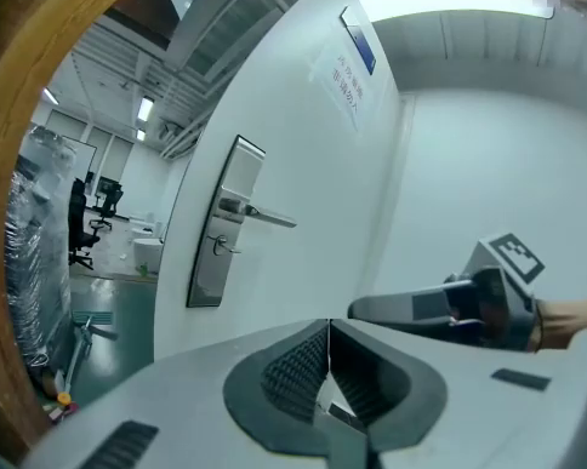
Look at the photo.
What distance separates the spot at pixel (171, 152) from the spot at pixel (186, 315) (mm)? Just the number.

5252

Is the spot at pixel (422, 87) further away from the camera than the spot at pixel (240, 131)?

yes

If you measured from the camera, would the spot at pixel (192, 282) or the spot at pixel (171, 152) be closer?

spot at pixel (192, 282)

how far is it the spot at pixel (240, 131) to the spot at pixel (422, 87)
Answer in mm. Just the number.

1332

In this picture, how far from the camera is the spot at pixel (429, 213) (mm)? Just the number.

753

I'd like the distance from the camera to the spot at pixel (381, 286). Answer in mm. Just the number.

857

how far away is the spot at pixel (192, 282) from the spot at pixel (429, 213)
Answer in mm. Just the number.

985

